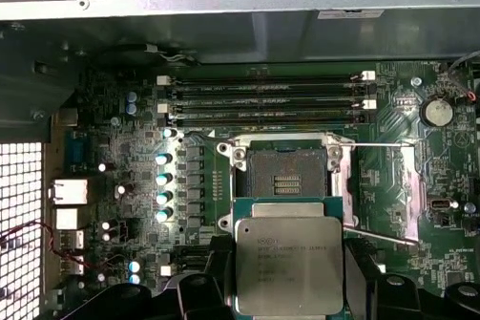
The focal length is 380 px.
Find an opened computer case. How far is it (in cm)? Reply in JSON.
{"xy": [266, 7], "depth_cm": 13.8}
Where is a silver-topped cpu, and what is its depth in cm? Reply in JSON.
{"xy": [289, 263], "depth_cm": 14.7}
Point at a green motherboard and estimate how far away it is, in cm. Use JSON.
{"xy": [390, 187], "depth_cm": 27.9}
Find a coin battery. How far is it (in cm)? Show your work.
Pixel: (436, 112)
Edge pixels: (421, 112), (453, 112)
Apparent size = 453 - 421 = 32 px
Real size ≈ 2.3 cm
Depth = focal length × real size / apparent size = 380 × 2.3 / 32 = 27.3 cm
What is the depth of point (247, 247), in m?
0.148
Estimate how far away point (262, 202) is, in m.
0.157
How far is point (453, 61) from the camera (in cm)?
28.2
